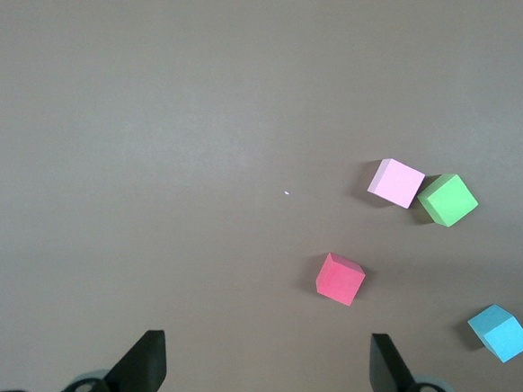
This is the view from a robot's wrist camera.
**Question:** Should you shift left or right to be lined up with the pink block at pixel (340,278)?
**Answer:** right

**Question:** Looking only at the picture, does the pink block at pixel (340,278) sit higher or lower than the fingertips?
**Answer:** higher

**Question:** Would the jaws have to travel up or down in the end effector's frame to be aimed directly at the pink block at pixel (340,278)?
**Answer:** down

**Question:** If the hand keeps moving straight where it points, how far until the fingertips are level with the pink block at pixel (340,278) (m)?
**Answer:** approximately 0.401 meters

